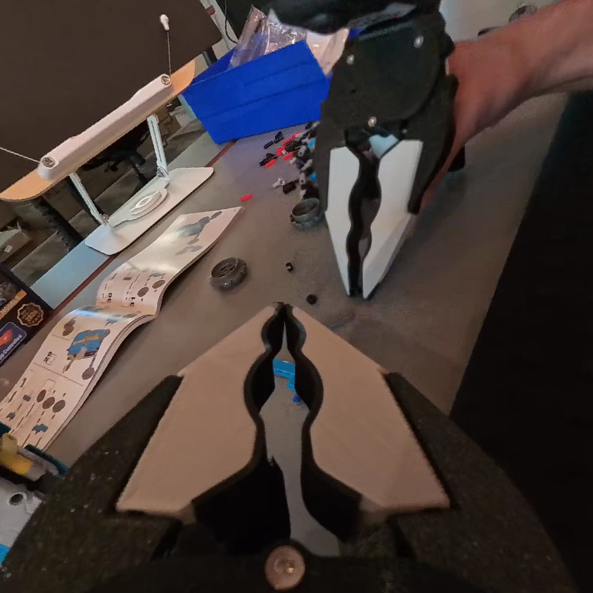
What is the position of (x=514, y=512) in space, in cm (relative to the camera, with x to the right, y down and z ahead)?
(3.9, 3.9, 5.9)

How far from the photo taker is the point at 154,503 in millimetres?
59

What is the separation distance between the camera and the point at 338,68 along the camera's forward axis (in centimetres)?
24.9

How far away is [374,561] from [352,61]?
271mm

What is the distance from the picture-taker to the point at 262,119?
63.1 cm

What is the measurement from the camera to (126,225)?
0.591 metres

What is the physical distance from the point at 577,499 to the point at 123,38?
641 millimetres

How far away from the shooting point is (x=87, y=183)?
314.6cm

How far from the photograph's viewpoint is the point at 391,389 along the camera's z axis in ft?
0.290

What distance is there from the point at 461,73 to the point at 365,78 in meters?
0.065

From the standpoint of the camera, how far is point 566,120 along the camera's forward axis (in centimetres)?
29.3

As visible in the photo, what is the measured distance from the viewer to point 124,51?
1.633ft

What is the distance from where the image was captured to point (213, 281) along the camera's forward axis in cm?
34.3

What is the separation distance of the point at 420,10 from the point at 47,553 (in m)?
0.277

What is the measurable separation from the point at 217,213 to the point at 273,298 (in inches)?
8.58

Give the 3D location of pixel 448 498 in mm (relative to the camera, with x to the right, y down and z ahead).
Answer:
(28, 38, 61)

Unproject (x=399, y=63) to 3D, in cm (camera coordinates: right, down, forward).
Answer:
(5.9, -13.3, 22.5)
